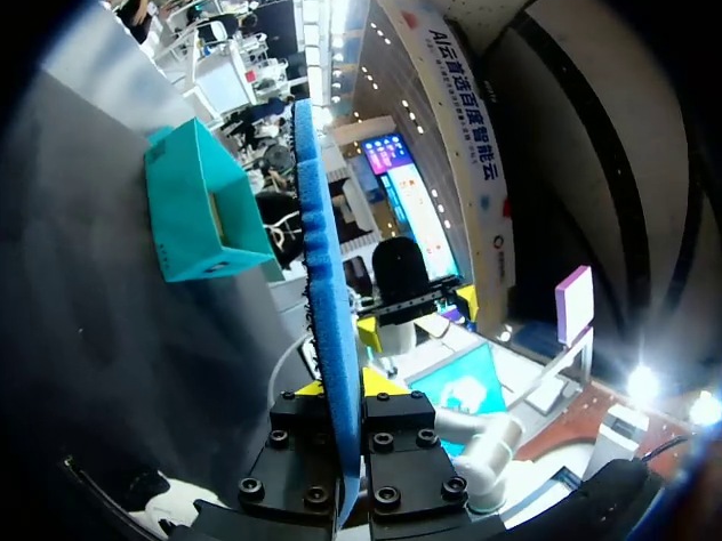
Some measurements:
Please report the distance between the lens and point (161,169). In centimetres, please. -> About 32 centimetres
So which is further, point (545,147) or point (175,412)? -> Point (545,147)
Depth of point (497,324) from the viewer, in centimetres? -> About 550 centimetres
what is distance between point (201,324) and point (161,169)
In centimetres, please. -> About 33 centimetres
